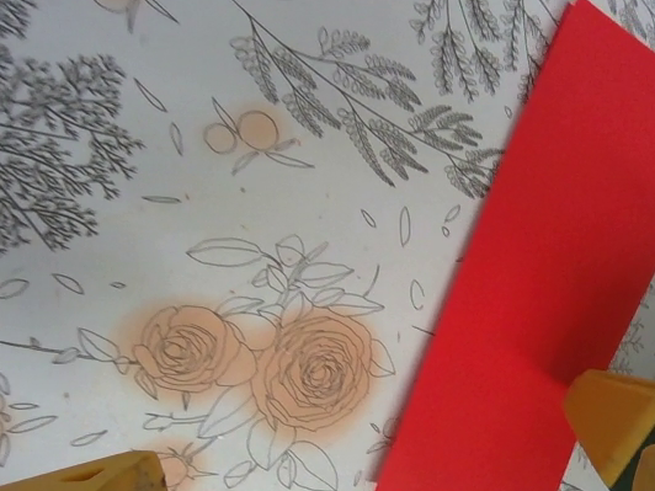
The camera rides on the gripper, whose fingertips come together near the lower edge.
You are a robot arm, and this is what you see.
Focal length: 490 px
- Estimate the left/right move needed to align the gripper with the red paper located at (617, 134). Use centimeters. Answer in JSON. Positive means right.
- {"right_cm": 9.2}
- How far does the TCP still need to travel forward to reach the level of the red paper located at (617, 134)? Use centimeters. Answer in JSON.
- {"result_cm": 14.1}
